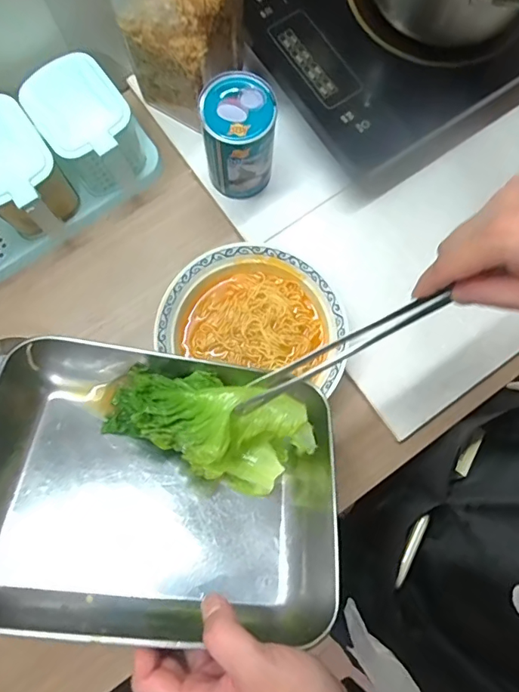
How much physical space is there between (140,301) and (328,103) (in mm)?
302

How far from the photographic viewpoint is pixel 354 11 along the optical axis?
1.725ft

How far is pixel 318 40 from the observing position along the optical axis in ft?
1.70

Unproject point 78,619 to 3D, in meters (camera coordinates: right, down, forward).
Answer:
(-0.110, 0.166, 0.288)

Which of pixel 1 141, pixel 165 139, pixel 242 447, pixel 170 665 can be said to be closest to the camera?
pixel 170 665

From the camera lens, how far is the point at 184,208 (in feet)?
1.86

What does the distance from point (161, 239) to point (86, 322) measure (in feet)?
0.43

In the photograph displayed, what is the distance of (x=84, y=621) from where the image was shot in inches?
11.27

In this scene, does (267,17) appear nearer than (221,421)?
No

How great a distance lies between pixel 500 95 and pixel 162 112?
38.0 cm

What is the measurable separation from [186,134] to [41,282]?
9.57 inches

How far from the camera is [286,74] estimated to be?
51.6 centimetres

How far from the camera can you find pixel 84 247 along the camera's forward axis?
554 millimetres

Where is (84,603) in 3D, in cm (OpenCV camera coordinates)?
(-11.3, 16.7, 30.7)

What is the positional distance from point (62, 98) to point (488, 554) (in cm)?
53.8

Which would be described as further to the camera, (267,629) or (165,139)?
(165,139)

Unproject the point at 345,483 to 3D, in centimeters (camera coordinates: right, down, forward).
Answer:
(9.2, 14.7, 50.5)

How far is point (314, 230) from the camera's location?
21.70 inches

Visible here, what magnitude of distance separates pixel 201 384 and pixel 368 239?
281 mm

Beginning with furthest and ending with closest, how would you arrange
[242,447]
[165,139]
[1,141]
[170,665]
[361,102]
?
1. [165,139]
2. [361,102]
3. [1,141]
4. [242,447]
5. [170,665]

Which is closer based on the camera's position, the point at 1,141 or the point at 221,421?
the point at 221,421

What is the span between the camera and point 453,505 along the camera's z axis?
0.40m

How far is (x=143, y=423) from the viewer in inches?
14.19
